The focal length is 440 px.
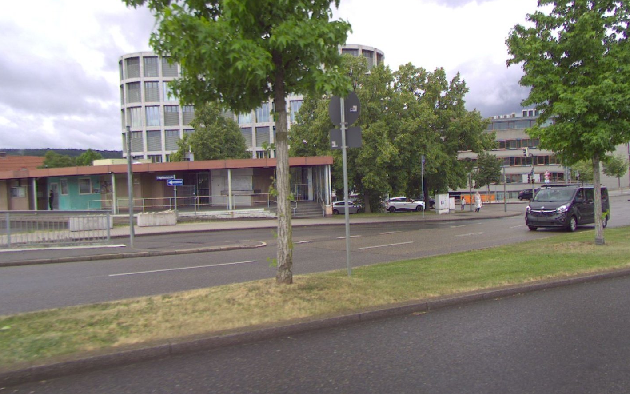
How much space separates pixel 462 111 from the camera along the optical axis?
34505 mm

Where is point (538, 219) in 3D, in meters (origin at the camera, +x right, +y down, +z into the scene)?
(10.41, 0.98, 20.92)

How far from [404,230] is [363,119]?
13083mm

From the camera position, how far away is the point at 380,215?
27.9m

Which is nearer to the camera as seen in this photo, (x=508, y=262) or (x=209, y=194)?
(x=508, y=262)

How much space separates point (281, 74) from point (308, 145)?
31.9m

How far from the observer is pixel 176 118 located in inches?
2604

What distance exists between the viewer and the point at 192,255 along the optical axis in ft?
37.6

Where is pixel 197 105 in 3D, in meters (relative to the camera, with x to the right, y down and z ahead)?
(-1.64, -1.22, 5.97)

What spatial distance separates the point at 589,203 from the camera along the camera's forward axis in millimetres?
11266

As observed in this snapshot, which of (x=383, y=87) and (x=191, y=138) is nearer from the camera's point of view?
(x=383, y=87)

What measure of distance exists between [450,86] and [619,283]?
3044cm

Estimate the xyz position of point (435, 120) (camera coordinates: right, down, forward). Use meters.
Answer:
(9.46, -5.79, 34.83)

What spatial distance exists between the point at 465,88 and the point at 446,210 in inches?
400

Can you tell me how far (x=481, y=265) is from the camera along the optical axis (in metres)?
7.67

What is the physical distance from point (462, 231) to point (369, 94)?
16304mm

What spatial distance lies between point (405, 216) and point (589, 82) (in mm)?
17282

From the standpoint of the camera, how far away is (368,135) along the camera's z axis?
30.6 m

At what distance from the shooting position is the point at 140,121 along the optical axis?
6490cm

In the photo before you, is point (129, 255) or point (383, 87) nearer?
point (129, 255)

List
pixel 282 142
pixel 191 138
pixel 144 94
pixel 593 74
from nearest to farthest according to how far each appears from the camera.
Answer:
pixel 282 142 → pixel 593 74 → pixel 191 138 → pixel 144 94

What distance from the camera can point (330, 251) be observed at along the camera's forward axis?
39.0 ft

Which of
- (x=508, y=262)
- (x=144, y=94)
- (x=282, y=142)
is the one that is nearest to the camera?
(x=282, y=142)
